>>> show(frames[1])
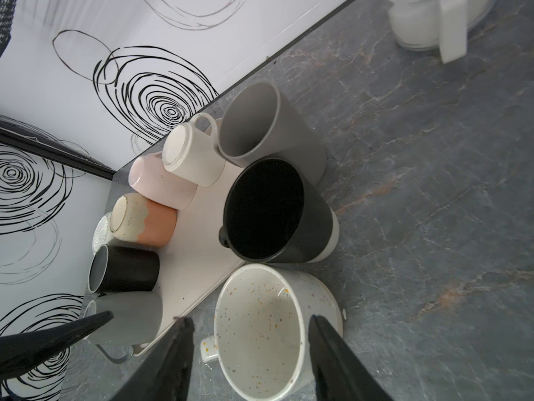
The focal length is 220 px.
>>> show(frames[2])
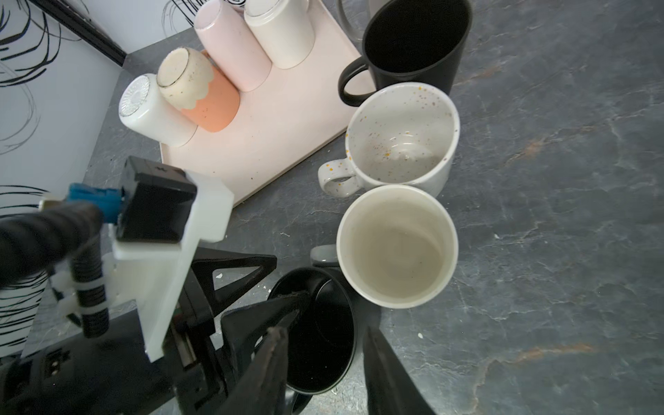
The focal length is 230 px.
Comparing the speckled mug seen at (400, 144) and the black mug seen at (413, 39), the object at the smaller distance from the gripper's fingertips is the speckled mug.
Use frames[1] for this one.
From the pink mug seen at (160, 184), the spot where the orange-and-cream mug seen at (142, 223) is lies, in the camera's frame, 4 cm left, 6 cm down and 1 cm forward.
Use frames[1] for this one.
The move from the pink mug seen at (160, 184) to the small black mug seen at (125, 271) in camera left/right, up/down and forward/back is 6 cm left, 14 cm down and 0 cm forward.
